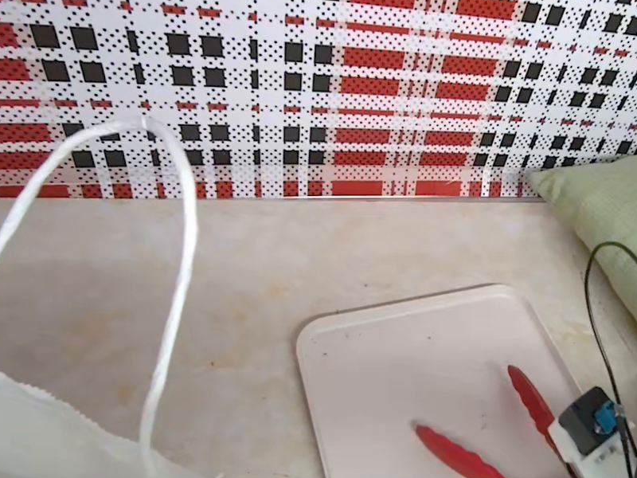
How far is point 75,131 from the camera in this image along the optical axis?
0.637 metres

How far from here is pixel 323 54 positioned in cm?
59.4

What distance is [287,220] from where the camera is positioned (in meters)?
0.666

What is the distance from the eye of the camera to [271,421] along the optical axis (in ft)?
1.621

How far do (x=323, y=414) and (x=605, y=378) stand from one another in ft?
0.998

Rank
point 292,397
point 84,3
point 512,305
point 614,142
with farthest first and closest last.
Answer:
point 614,142
point 512,305
point 84,3
point 292,397

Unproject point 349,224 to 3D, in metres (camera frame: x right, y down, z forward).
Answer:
(0.044, -0.016, 0.666)

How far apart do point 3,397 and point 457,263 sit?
498mm

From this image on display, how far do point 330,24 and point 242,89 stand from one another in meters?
0.118

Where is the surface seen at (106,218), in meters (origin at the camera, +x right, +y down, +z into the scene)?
(-0.218, -0.019, 0.652)

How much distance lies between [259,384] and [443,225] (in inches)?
11.87

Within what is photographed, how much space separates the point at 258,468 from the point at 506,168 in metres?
0.498

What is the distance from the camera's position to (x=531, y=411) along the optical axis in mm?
482

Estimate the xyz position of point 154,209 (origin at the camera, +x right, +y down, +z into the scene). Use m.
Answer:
(-0.174, -0.030, 0.668)

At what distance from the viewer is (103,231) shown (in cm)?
63.7

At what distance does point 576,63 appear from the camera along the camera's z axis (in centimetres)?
61.8

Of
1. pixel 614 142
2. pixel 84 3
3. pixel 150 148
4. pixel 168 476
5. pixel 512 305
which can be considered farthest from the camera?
pixel 614 142

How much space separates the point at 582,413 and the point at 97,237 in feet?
1.679

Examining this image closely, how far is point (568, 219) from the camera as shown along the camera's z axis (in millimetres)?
613

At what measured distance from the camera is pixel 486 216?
2.274 ft

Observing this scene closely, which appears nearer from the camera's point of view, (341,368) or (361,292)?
(341,368)

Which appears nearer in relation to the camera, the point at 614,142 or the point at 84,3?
the point at 84,3

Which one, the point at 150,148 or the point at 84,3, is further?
the point at 150,148
